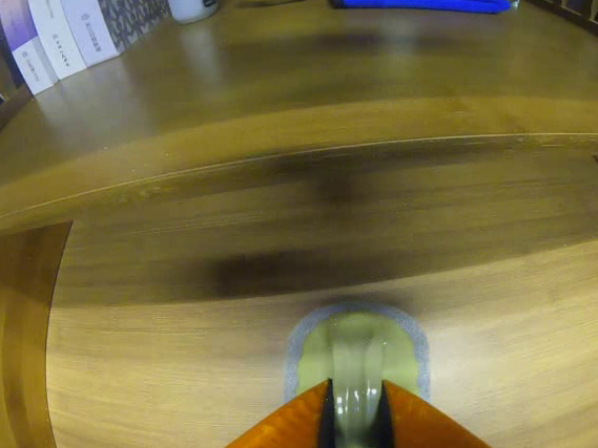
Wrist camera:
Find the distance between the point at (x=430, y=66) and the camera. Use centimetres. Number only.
15
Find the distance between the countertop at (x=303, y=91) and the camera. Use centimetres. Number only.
15
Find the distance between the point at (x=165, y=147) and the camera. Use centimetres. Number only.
14
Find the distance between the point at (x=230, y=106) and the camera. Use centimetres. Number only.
15
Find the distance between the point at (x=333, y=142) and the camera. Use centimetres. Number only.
12
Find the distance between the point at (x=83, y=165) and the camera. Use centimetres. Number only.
14
